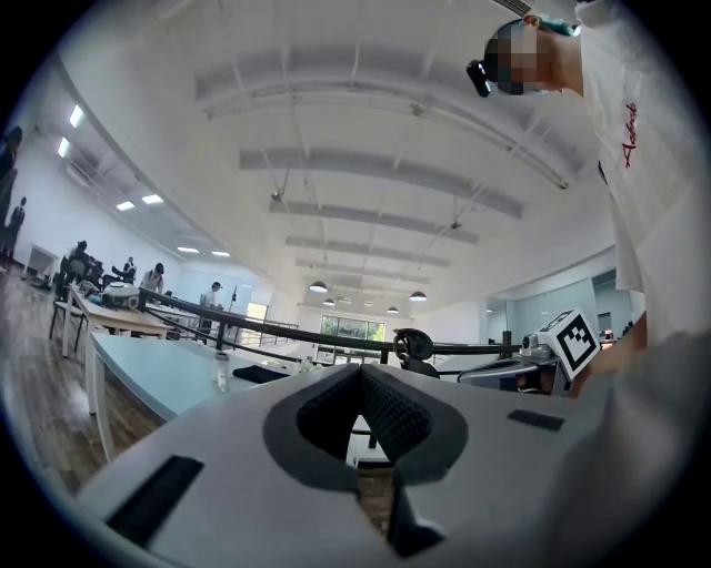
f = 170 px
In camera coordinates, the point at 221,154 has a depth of 1.90 metres.
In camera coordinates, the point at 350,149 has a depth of 2.25 metres.
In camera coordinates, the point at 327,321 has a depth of 6.44 metres.
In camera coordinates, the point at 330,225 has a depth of 4.45 metres.
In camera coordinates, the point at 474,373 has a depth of 0.18 metres.
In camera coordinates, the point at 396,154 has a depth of 2.24 metres.
